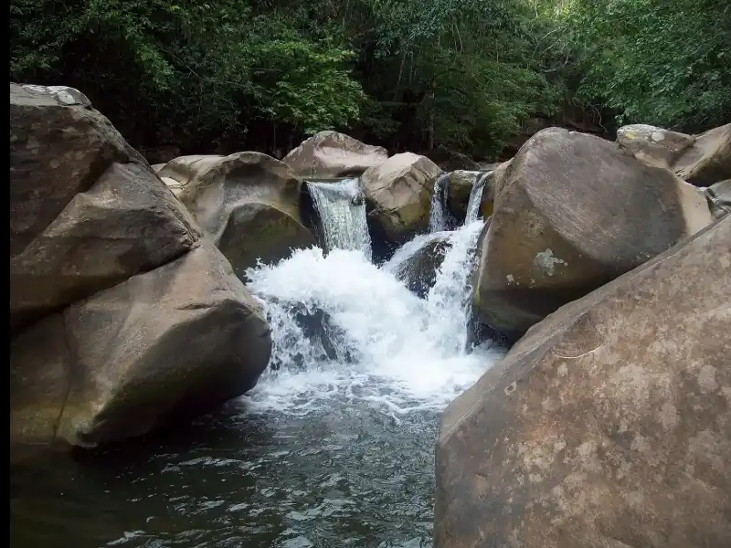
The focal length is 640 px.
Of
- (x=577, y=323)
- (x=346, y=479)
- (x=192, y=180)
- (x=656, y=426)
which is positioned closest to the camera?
(x=656, y=426)

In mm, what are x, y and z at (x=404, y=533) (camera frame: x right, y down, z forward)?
(200, 1337, 3263)

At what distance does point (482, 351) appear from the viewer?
6.50m

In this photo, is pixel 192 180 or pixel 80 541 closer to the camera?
pixel 80 541

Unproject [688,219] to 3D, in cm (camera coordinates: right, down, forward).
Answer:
(214, -36, 416)

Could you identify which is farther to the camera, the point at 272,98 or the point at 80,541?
the point at 272,98

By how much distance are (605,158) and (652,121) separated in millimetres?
8235

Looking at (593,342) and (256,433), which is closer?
(593,342)

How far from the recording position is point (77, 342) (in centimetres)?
424

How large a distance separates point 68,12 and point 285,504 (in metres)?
9.10

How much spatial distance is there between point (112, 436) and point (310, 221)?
5192 mm

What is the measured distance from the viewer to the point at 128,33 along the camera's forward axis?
9.91 meters

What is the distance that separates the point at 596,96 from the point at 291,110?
9268 millimetres

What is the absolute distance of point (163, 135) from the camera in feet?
41.6

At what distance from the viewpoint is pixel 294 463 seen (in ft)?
13.7

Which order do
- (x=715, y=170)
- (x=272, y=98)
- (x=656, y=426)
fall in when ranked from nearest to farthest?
(x=656, y=426), (x=715, y=170), (x=272, y=98)

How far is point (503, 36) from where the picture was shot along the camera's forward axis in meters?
16.8

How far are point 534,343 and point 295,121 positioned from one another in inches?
459

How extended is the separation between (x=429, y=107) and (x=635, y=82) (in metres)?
6.35

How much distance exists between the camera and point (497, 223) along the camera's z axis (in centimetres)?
428

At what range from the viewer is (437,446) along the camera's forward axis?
2228 millimetres

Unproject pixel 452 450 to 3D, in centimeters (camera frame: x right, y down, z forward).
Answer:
(29, 59, 213)

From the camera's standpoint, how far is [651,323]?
1.98 m
